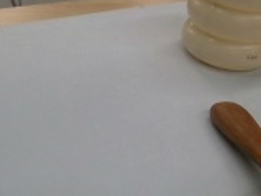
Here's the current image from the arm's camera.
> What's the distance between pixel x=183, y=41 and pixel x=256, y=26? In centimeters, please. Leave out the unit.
8.3
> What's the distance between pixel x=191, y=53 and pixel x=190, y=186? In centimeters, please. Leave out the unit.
18.6
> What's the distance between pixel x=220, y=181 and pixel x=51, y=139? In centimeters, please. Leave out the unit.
12.6
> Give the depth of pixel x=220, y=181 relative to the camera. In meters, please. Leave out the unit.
0.246
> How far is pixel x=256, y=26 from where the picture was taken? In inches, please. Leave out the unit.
13.5
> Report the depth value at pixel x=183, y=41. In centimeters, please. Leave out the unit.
39.6
